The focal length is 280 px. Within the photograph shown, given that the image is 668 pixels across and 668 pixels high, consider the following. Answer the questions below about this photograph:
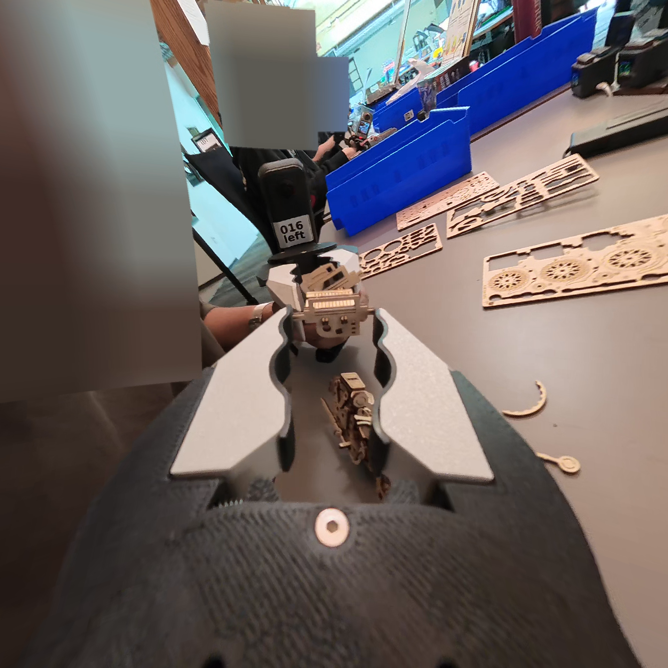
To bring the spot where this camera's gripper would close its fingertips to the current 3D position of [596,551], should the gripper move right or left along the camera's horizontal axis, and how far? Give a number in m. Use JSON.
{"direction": "right", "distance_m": 0.125}

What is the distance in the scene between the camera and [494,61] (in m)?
0.760

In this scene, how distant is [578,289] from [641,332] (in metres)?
0.059

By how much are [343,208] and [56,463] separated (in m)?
0.550

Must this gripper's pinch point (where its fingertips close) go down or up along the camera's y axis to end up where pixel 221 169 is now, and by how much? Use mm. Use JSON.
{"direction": "up", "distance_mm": 654}

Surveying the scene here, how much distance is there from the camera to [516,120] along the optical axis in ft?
2.012

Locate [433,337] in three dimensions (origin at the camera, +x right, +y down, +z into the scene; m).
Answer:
(0.101, 0.003, 0.284)

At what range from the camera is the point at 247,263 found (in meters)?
4.187

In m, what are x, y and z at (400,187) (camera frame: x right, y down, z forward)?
(0.130, -0.287, 0.548)

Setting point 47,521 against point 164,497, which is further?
point 47,521

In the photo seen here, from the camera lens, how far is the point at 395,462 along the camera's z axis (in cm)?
7.1

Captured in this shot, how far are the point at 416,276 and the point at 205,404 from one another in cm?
34.6

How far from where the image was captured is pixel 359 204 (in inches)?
22.24

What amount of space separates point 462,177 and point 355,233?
23.0 cm

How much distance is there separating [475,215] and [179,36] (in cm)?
190.0

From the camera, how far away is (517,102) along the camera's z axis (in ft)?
2.173

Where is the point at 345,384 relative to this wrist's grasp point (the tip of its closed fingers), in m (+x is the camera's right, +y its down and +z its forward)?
(0.010, 0.057, 0.087)

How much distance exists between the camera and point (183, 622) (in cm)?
4.0

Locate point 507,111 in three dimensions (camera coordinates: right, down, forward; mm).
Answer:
(419, -537, 676)

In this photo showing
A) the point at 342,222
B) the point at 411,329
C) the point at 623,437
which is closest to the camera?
the point at 623,437

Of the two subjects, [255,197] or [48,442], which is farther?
[255,197]

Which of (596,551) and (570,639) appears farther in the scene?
(596,551)

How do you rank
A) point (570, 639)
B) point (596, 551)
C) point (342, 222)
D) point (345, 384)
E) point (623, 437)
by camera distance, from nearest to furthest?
point (570, 639) → point (596, 551) → point (623, 437) → point (345, 384) → point (342, 222)

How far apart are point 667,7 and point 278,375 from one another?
79.9cm

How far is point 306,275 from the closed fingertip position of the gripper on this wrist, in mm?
140

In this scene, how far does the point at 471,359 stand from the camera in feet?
0.799

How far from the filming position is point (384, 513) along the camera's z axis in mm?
52
